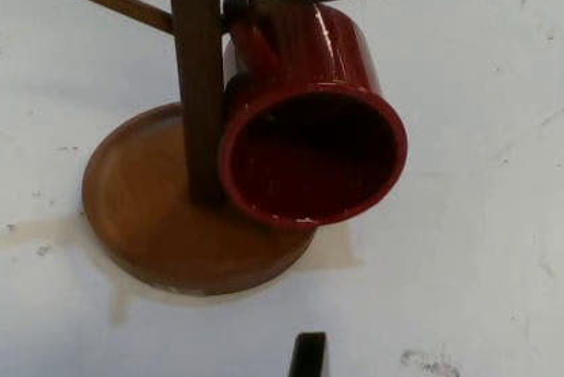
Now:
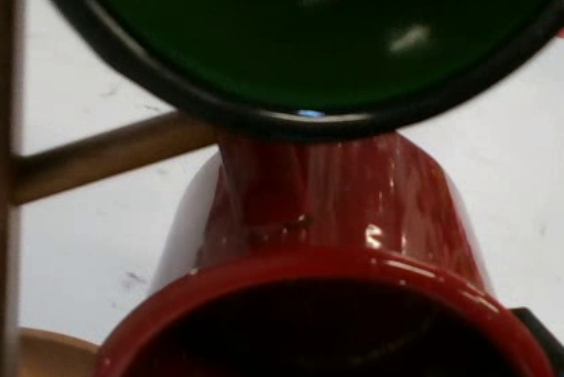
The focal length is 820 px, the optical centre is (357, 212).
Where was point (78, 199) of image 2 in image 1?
hidden
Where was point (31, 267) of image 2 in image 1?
hidden
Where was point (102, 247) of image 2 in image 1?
hidden
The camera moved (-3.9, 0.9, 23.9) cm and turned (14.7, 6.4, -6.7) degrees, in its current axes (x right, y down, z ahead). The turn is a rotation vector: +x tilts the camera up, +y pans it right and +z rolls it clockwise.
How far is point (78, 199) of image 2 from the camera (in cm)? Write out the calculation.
Match in image 1: hidden, so can't triangulate
Estimated depth ≈ 39.8 cm
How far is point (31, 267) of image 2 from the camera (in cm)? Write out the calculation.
Match in image 1: hidden, so can't triangulate
Estimated depth ≈ 35.3 cm
